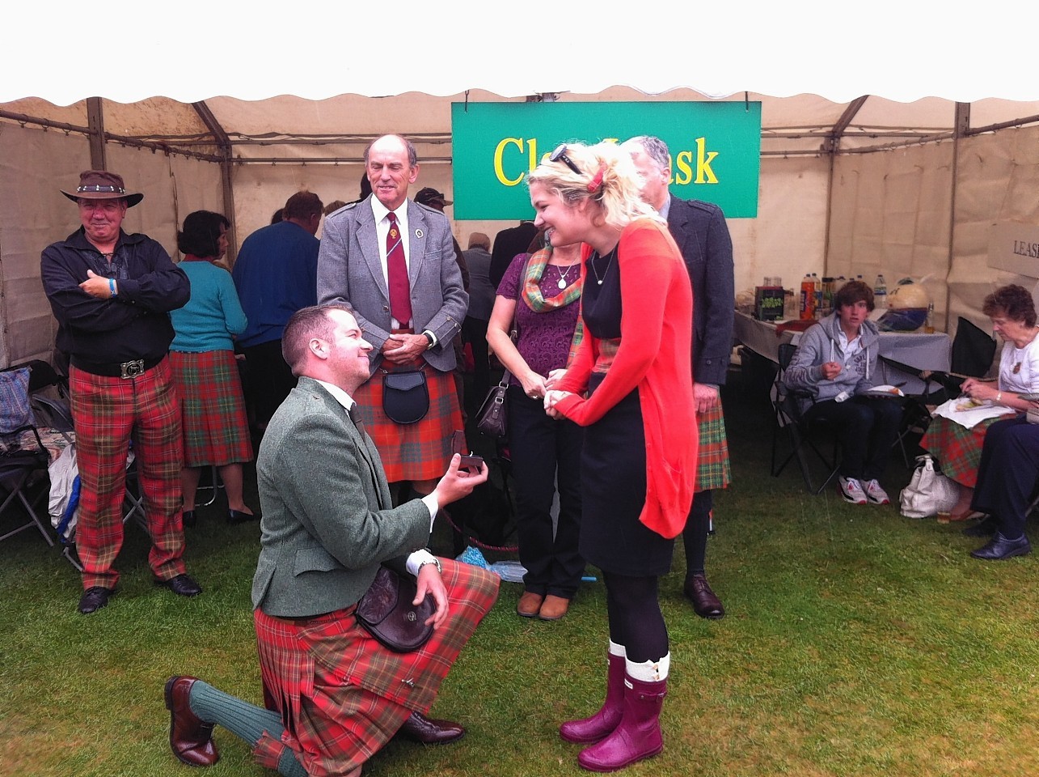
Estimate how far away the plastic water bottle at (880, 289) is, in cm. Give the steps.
Opposite edges: (880, 274), (880, 308)
Real size: about 25.1 cm
Size in pixels = 308 - 274 = 34 px
Focal length: about 920 px
Distance from the camera = focal length * real size / size in pixels = 920 * 25.1 / 34 = 679.2 cm
